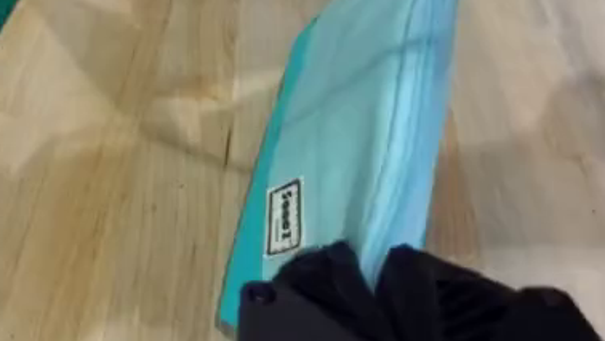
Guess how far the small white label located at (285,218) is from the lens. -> Around 24.1cm.
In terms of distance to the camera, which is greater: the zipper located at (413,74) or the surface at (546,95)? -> The surface at (546,95).
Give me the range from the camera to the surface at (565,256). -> 32.3cm or so.
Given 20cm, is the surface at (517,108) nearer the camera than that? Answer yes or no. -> no
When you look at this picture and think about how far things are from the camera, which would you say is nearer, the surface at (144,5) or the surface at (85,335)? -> The surface at (85,335) is closer.
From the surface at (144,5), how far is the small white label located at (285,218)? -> About 21.7cm.
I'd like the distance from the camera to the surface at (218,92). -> That's 35.0cm.
